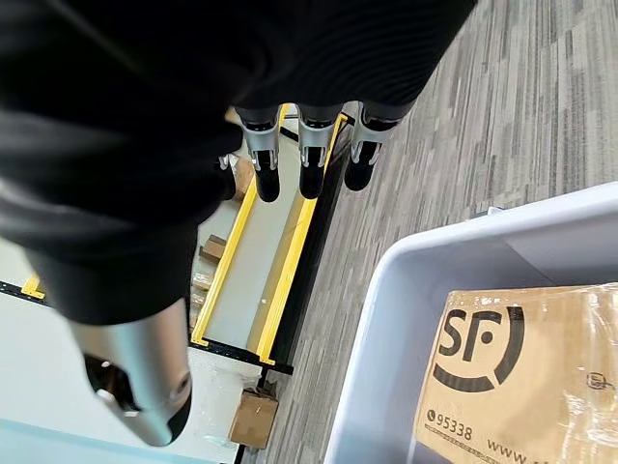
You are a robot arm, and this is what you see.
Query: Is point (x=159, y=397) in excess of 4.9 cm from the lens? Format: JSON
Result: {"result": true}
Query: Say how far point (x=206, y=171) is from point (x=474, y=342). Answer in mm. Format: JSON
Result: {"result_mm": 273}
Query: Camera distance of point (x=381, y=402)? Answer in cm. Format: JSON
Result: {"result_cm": 33.5}
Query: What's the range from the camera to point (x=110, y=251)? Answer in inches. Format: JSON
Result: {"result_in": 2.5}
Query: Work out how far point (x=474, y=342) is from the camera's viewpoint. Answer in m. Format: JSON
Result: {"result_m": 0.257}
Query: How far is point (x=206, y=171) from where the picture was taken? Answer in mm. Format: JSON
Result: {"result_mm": 68}
